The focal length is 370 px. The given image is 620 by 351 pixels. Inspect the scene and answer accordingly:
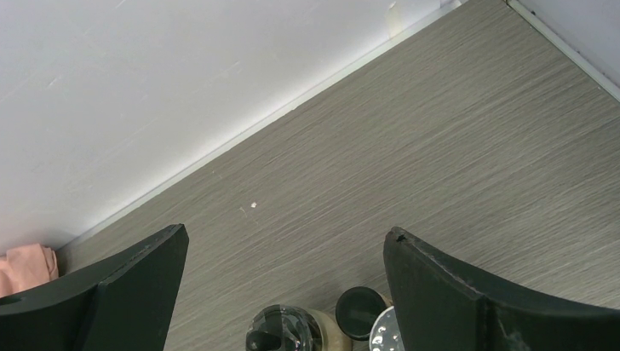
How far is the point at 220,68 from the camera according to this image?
1.521 feet

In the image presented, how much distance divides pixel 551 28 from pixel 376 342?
15.93 inches

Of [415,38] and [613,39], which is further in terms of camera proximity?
[415,38]

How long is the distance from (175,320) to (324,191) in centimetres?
26.0

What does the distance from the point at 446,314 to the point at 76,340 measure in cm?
8.4

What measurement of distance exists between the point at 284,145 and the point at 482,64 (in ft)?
0.85

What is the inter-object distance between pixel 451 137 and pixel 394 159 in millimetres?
66

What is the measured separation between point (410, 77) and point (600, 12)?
0.19 meters

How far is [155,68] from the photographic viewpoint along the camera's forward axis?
431 mm

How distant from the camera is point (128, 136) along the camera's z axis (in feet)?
1.63

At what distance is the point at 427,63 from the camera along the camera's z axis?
47.2cm

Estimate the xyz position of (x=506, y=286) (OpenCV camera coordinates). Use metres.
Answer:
(0.046, 0.026, 0.087)

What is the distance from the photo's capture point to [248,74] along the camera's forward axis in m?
0.49

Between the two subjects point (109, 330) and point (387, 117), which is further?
point (387, 117)

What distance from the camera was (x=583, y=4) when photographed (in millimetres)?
400

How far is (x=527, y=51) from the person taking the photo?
0.43 meters

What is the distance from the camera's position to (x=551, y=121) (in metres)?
0.39

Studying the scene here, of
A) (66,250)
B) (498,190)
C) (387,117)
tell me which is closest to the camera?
(498,190)

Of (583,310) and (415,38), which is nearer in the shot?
(583,310)

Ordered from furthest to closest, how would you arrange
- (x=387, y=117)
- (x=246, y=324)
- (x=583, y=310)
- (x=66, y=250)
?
(x=66, y=250)
(x=387, y=117)
(x=246, y=324)
(x=583, y=310)

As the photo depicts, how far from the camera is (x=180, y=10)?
1.275 ft

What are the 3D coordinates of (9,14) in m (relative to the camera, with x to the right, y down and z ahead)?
(-0.281, -0.151, 0.332)

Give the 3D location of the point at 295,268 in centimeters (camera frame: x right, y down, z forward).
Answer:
(-1.8, 11.1, 43.3)
